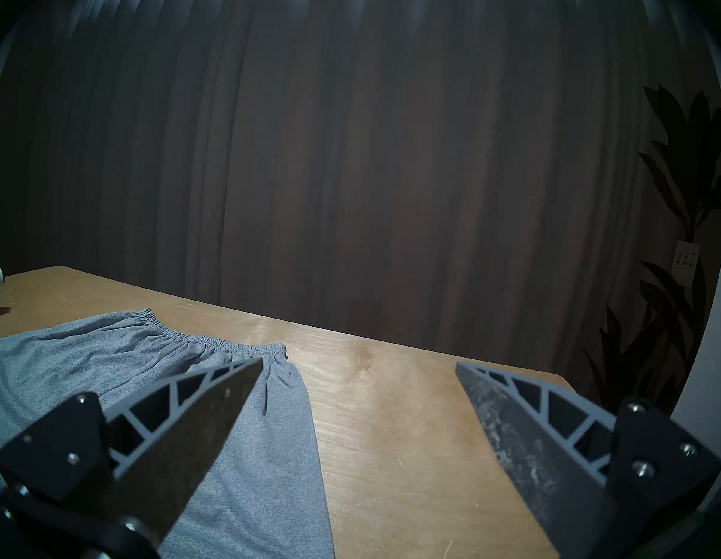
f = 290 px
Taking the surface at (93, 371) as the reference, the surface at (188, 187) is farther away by 35.5 in.
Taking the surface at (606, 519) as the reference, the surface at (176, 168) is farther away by 45.2 in.
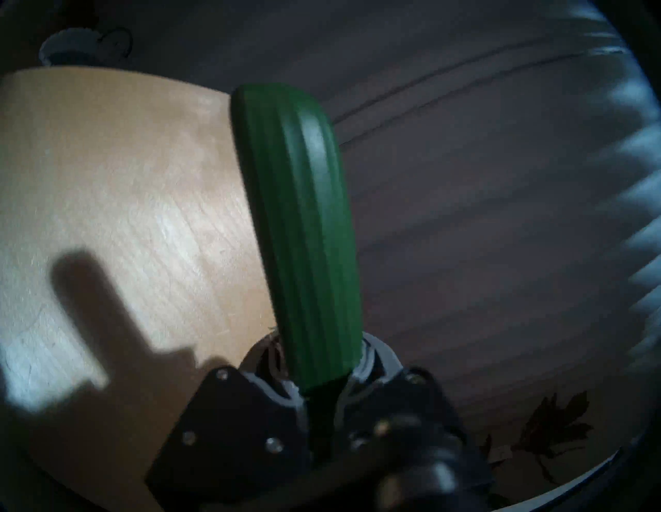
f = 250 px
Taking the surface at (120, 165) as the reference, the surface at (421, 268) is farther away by 35.9 in.
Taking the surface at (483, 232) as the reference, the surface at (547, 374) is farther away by 6.3 in.
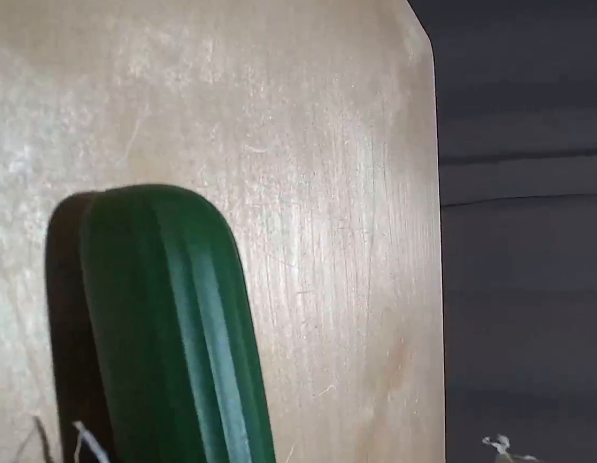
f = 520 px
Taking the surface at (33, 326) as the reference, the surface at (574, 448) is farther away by 34.3 in.
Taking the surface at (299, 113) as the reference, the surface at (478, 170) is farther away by 32.8 in.
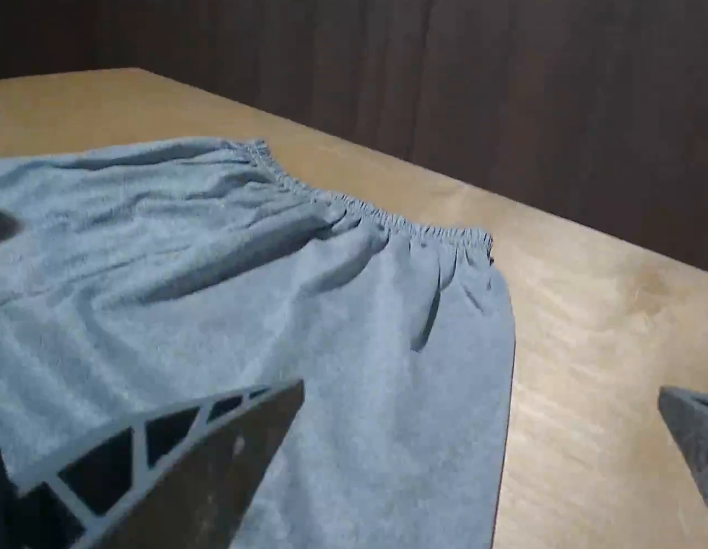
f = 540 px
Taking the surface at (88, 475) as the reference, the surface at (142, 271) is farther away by 9.5 in.
